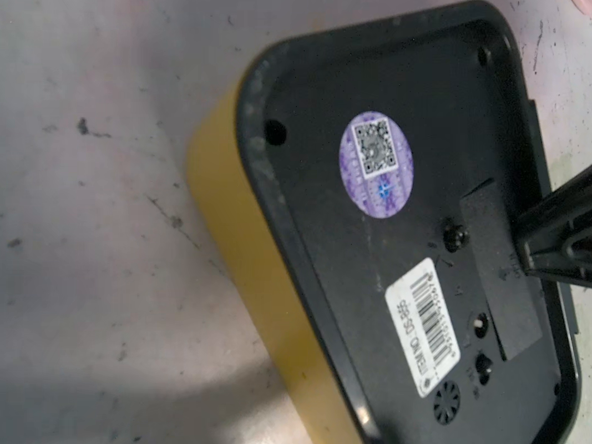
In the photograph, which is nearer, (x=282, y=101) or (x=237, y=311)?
(x=282, y=101)

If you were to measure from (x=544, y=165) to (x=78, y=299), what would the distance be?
139mm

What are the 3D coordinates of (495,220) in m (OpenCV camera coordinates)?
(0.063, 0.000, 0.109)

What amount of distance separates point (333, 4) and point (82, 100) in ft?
0.251

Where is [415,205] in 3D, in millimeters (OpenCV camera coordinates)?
(32, -4, 95)

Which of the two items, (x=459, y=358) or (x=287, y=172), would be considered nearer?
(x=287, y=172)

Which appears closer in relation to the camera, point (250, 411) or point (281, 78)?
point (281, 78)

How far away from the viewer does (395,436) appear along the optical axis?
85 millimetres

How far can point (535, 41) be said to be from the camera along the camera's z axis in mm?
183

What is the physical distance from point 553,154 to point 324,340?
0.192 meters

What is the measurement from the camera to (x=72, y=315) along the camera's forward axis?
9.0 cm

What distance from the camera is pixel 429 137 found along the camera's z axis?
0.322 ft

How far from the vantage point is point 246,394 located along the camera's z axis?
0.105 metres

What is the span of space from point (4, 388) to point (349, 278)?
0.072m

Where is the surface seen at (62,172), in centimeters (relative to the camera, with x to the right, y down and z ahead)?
(-4.7, -0.9, 9.1)

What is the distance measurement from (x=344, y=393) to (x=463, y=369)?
0.045m

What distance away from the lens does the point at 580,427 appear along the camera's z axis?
205 mm

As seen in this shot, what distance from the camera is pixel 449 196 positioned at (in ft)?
0.331

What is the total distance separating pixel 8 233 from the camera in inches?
3.39

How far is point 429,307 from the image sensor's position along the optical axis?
0.310 ft

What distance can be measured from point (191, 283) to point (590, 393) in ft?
0.880
